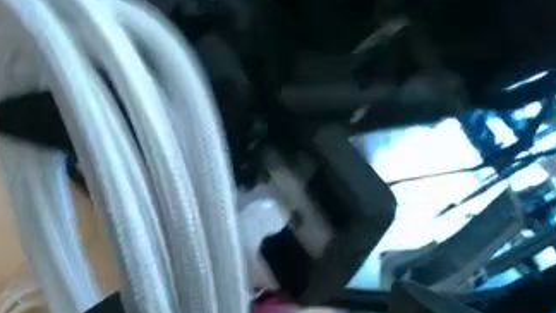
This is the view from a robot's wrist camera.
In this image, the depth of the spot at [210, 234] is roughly 9.9 centimetres.
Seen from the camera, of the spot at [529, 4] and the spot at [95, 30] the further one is the spot at [529, 4].
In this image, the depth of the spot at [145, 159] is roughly 9.6 centimetres.
